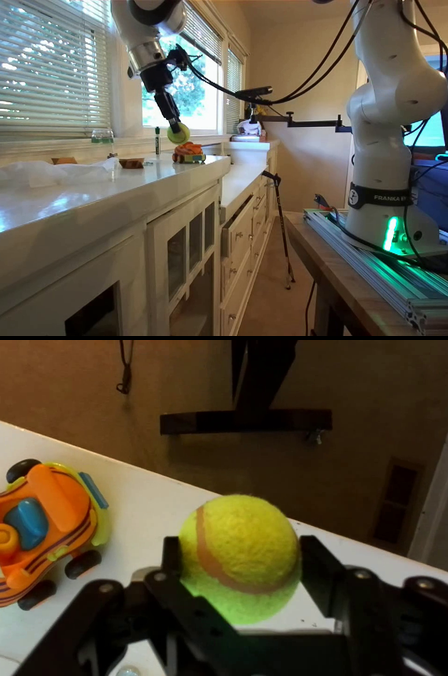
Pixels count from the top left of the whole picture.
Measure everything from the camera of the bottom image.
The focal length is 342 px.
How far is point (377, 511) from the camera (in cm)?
133.3
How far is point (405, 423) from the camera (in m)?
1.33
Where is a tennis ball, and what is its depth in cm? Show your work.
Position in the image: (241, 550)
Edges: (235, 495), (244, 624)
Size in pixels = √((244 − 235)² + (624 − 495)²) = 129 px
True size ≈ 6.0 cm
Depth = focal length × true size / size in pixels = 342 × 6.0 / 129 = 15.9 cm
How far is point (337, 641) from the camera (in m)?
0.09
